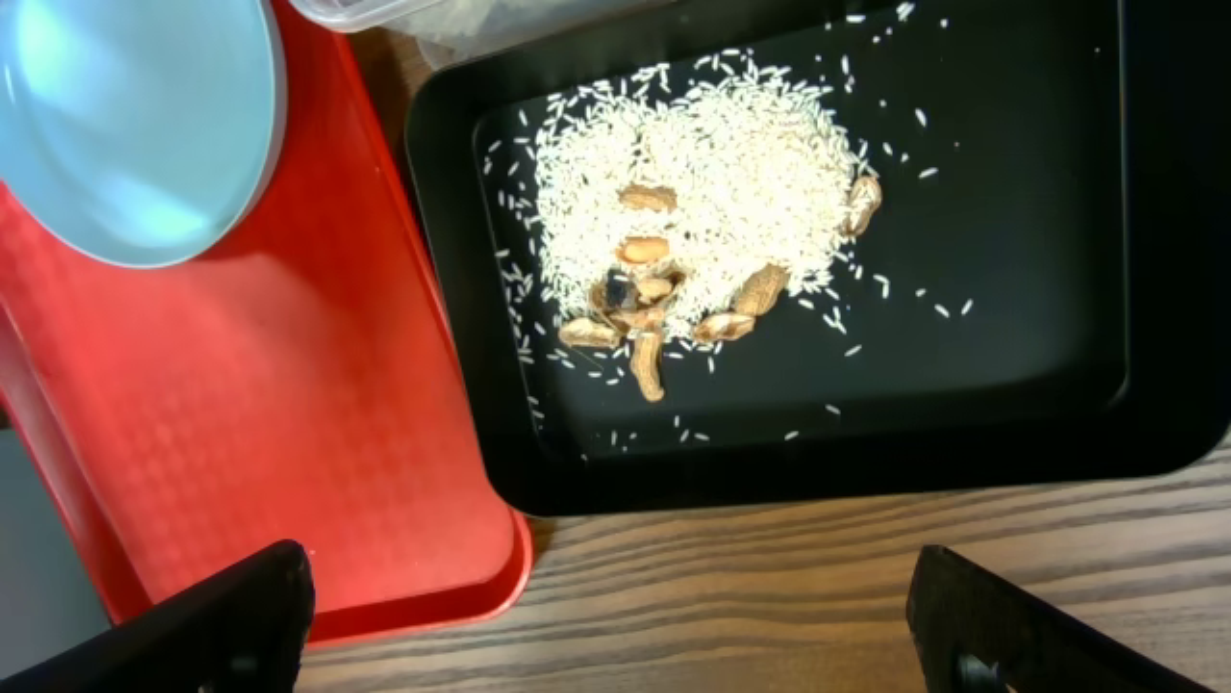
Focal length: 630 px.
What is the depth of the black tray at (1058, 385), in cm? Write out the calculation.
Actual size ≈ 27.4 cm
Opposite edges: (438, 272), (1210, 218)
Size in pixels = √((1210 - 438)² + (272 - 218)²) = 774 px
Depth = focal length × actual size / size in pixels = 630 × 27.4 / 774 = 22.3 cm
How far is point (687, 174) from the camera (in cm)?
25.7
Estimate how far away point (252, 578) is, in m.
0.080
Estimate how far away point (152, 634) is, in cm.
6.4
